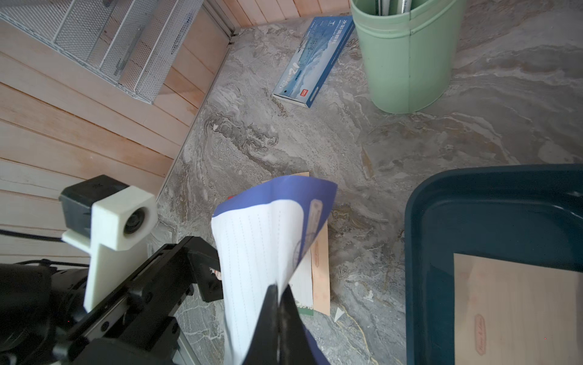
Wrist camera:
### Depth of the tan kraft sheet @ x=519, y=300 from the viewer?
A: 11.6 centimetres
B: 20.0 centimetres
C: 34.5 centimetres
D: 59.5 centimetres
B

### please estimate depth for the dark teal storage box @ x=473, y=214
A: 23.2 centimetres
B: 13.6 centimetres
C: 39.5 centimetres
A

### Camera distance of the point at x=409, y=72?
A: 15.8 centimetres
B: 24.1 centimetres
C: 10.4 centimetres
B

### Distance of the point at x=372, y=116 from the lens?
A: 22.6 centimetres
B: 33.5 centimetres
B

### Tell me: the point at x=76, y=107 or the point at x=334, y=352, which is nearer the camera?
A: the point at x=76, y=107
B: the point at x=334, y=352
B

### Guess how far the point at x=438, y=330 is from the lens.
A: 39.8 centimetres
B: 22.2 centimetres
B

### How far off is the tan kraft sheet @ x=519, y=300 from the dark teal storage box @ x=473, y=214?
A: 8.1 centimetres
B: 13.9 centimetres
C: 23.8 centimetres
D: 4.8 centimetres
A

